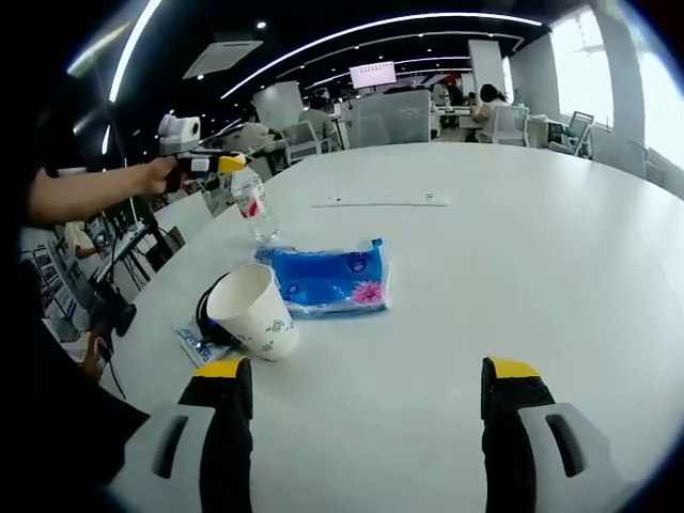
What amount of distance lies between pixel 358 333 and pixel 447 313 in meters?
0.096

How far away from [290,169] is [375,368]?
940mm

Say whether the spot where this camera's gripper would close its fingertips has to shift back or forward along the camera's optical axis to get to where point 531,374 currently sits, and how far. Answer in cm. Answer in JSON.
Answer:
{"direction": "back", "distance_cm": 6.1}

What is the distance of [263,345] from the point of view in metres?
0.197

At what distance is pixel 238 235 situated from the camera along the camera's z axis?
1.611 feet

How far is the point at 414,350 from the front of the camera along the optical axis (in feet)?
0.650

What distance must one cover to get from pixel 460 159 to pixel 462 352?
0.636 m

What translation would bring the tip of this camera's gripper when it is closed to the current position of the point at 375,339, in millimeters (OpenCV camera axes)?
(6, 23, 89)

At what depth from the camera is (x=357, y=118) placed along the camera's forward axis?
1004 millimetres

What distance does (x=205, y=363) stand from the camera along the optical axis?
217 mm

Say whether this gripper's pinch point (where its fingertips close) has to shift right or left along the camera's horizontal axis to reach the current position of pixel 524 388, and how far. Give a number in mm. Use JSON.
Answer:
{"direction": "right", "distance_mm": 55}

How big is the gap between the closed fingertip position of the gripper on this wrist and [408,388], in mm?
76

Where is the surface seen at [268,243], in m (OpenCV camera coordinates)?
(-0.174, -0.035, 0.415)

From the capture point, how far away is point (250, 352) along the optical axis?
228mm

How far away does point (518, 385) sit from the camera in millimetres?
63

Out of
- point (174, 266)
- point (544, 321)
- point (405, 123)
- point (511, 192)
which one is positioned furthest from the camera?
point (405, 123)

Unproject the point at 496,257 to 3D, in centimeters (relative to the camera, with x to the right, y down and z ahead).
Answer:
(18.8, -0.6, 26.6)

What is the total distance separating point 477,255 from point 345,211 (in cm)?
27.2

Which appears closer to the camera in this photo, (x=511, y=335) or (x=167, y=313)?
(x=511, y=335)

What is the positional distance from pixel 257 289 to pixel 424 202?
339 millimetres

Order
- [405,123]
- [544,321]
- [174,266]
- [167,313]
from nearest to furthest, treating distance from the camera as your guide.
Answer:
[544,321] → [167,313] → [174,266] → [405,123]

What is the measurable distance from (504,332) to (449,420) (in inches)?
4.08

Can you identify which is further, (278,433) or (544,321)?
(544,321)

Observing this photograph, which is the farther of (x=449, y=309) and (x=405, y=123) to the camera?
(x=405, y=123)

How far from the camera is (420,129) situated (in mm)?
867

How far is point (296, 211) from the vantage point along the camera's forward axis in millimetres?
509

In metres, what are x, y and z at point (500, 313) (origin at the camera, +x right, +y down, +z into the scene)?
(0.152, 0.056, 0.202)
